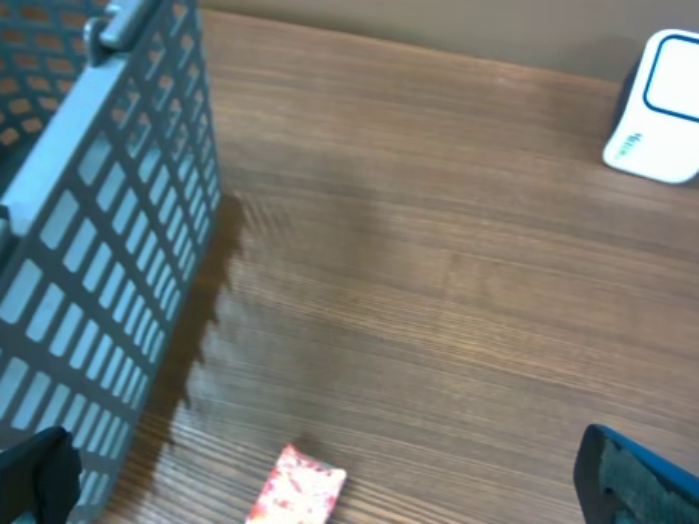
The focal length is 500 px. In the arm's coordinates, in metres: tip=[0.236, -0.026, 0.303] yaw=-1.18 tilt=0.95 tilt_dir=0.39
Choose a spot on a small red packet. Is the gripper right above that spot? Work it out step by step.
Small red packet: at (294, 500)
Where the gripper would land: (326, 519)
Offset right in the picture ≈ -0.023 m
Offset up in the picture ≈ 0.012 m
Picture right, in the arm's axes = (cos(yaw), sin(yaw)) = (cos(-1.18), sin(-1.18)) = (0.381, -0.925)
Picture up, in the arm's axes = (-sin(yaw), cos(yaw)) = (0.925, 0.381)
Move = offset right · picture right + offset up · picture up = -0.023 · (0.381, -0.925) + 0.012 · (0.925, 0.381) = (0.002, 0.026) m
New position = tip + move = (0.236, -0.026) + (0.002, 0.026) = (0.238, 0.000) m
Length of the move = √(0.002² + 0.026²) = 0.026 m
Lined up (within 0.02 m)? 0.026 ≥ 0.02, so no
